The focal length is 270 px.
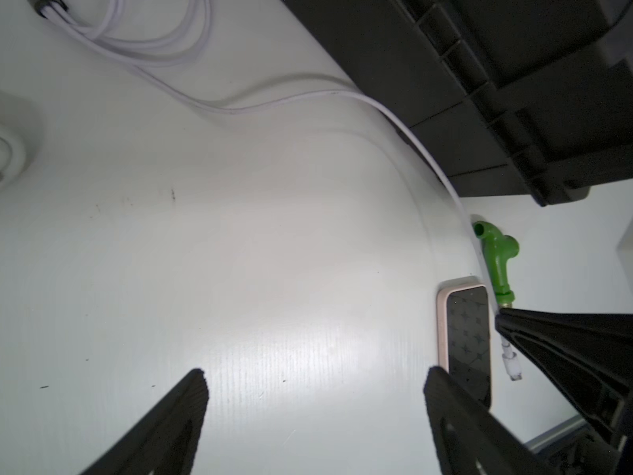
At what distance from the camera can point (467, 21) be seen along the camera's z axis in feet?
0.53

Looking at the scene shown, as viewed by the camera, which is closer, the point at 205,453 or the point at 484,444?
the point at 484,444

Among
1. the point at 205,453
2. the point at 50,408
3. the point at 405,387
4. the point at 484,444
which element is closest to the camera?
the point at 484,444

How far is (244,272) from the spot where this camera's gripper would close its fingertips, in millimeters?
144

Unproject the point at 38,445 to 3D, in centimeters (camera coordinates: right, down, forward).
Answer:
(-18.5, 12.9, 18.0)

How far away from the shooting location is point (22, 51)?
0.559ft

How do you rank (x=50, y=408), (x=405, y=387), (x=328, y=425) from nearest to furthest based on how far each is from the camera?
1. (x=50, y=408)
2. (x=328, y=425)
3. (x=405, y=387)

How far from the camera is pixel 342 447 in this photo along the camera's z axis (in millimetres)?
262

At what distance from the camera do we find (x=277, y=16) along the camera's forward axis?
0.23m

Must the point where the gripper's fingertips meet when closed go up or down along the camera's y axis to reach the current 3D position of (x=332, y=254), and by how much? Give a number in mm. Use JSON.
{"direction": "up", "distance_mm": 34}

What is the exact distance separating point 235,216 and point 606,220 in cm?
58.8

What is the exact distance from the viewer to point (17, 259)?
17.3 centimetres

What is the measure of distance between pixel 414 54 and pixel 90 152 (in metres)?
0.24

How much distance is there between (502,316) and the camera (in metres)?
0.22

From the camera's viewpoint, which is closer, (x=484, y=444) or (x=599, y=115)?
(x=484, y=444)

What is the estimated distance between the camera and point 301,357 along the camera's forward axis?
0.24 metres

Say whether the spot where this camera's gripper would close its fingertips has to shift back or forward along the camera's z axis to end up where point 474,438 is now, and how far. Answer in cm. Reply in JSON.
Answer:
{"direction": "back", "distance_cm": 2.8}

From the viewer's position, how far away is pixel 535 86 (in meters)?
0.16

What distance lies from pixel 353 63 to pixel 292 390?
28.2 cm

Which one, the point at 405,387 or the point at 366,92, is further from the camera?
the point at 405,387

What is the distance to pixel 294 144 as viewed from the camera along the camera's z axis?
238 mm

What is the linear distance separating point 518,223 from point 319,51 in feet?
1.05

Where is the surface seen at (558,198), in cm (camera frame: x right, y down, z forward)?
(19.6, -3.0, 21.4)

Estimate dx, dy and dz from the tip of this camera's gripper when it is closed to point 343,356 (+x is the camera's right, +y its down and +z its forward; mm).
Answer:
(25, 60, 164)

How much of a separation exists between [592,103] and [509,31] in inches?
2.55

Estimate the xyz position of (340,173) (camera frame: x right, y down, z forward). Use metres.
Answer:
(0.024, -0.058, 0.256)

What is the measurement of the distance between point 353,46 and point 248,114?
103mm
